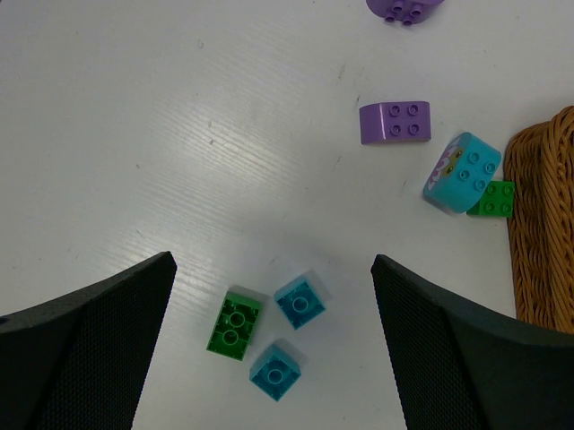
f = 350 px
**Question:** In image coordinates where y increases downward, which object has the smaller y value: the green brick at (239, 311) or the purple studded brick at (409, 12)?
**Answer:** the purple studded brick

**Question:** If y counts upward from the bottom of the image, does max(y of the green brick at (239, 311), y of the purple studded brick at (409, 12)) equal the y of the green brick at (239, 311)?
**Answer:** no

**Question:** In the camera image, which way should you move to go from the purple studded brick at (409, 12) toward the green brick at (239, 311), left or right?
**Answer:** left

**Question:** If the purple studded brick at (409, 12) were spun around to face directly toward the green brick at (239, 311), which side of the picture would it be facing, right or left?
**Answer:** left

